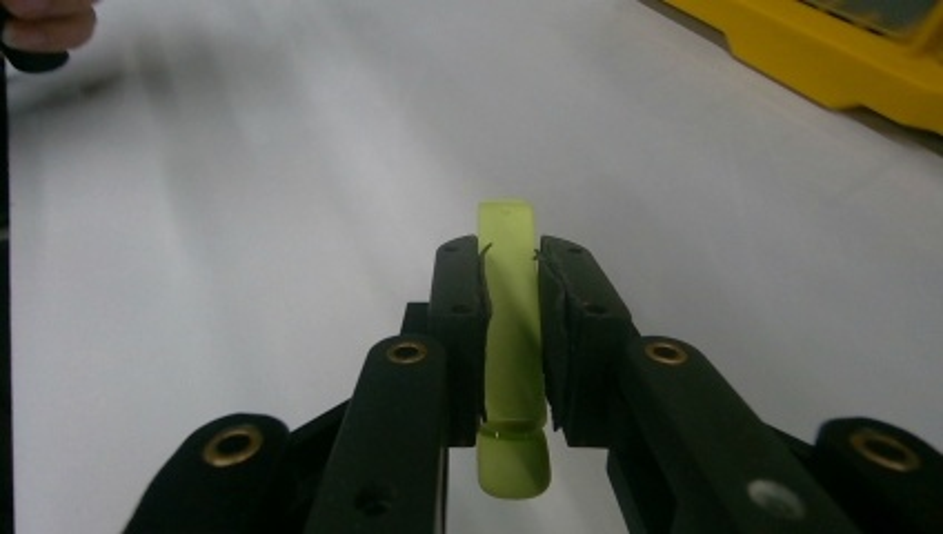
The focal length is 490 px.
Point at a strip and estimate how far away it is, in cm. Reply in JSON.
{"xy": [512, 334], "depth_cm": 9.1}
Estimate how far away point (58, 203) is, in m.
0.214
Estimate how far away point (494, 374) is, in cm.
8.9
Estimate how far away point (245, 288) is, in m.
0.178
